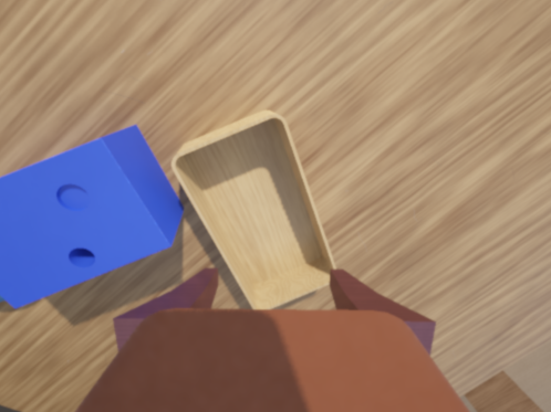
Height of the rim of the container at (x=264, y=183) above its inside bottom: 1.4 inches
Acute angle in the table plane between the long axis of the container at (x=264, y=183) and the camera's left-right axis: 69 deg
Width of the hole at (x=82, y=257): 0.6 inches
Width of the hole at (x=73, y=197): 0.7 inches
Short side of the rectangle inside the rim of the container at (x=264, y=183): 3.1 inches
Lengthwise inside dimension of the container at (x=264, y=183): 6.2 inches
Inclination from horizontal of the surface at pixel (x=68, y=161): 0 deg
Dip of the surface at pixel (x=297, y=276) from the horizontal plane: 90 deg
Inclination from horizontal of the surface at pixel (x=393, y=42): 0 deg
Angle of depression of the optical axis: 64 deg
